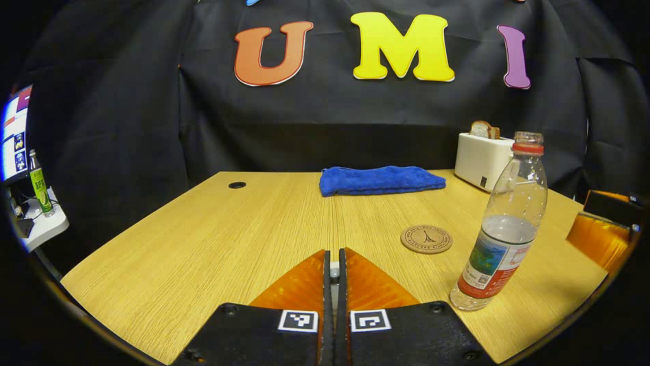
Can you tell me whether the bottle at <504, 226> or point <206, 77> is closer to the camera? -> Pretty sure it's the bottle at <504, 226>.
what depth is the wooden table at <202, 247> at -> Somewhere near 312 mm.
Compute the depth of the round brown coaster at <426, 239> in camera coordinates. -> Somewhere near 328 mm.
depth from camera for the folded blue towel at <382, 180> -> Roughly 553 mm.
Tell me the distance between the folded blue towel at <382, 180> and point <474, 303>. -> It's about 430 mm.
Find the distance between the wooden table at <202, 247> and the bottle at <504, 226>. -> Around 398 mm, point to point.
